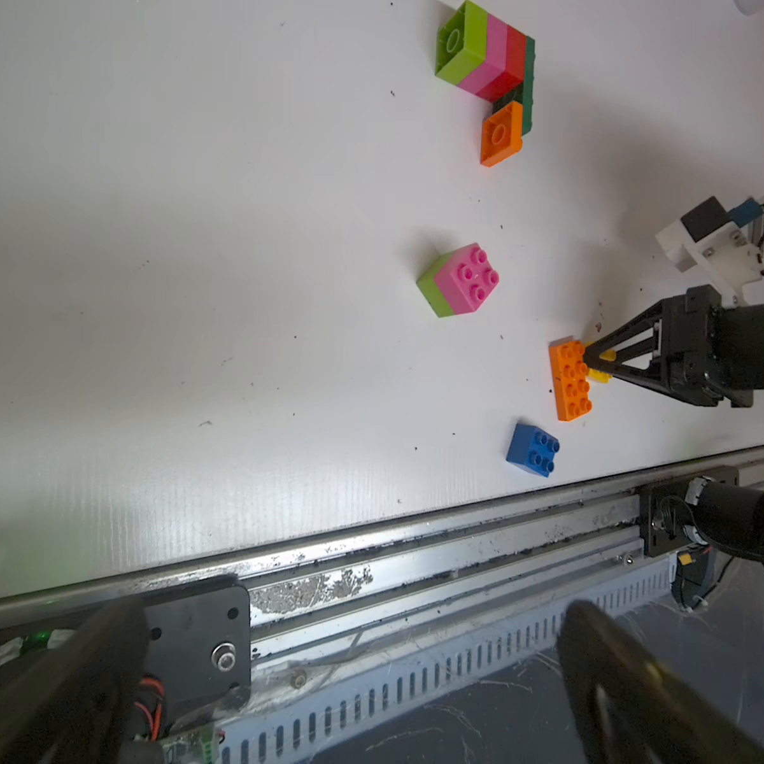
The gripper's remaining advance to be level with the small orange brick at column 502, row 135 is 300mm.
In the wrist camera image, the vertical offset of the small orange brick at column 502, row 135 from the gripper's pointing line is 98mm up.
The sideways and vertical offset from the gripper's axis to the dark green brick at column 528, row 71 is 130mm right and 137mm up.
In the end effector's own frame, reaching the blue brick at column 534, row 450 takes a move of 147mm right, 112mm down and 217mm forward.
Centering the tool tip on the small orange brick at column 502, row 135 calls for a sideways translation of 114mm right.
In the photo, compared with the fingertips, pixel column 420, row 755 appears lower.
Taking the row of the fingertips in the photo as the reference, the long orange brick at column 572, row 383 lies above it.
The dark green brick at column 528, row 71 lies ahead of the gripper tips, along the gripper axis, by 311mm.
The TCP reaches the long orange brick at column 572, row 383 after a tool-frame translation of 197mm right, 85mm down and 274mm forward.
